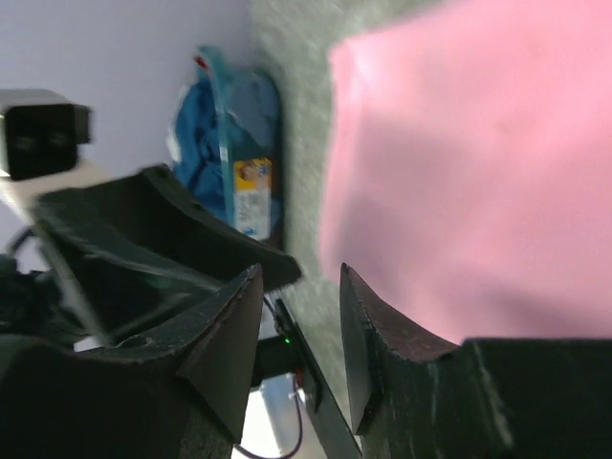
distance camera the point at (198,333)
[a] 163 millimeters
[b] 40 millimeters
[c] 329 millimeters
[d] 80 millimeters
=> d
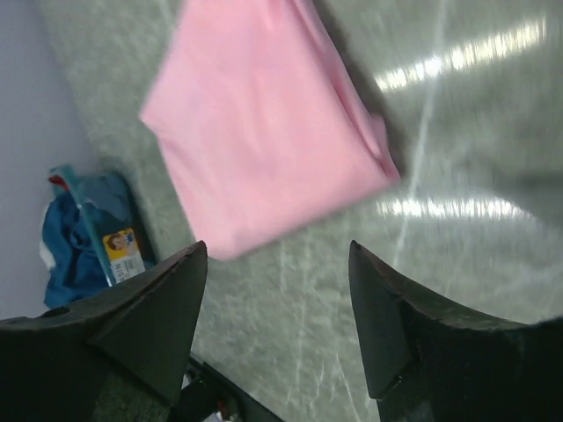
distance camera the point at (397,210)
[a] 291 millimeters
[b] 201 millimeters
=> b
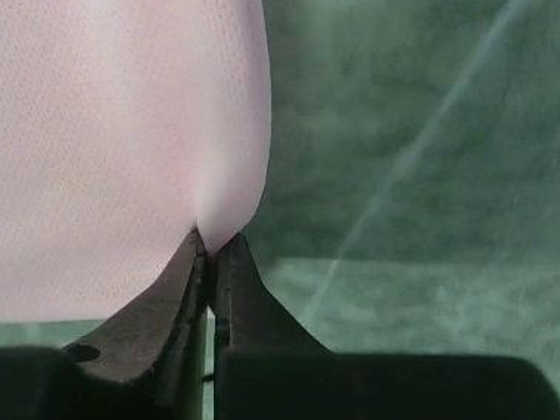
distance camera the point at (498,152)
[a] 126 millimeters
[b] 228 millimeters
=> a
